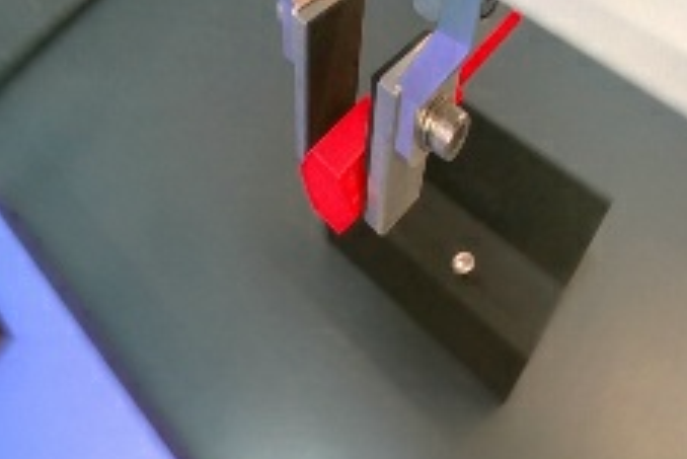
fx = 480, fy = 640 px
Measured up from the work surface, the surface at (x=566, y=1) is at 19.6 cm.
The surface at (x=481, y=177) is 2.1 cm above the work surface.
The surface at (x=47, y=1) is 1.8 cm above the work surface.
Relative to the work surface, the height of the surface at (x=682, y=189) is 0.0 cm.
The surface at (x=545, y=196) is 2.8 cm above the work surface.
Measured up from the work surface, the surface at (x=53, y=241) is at 0.0 cm.
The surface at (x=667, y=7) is 19.9 cm above the work surface.
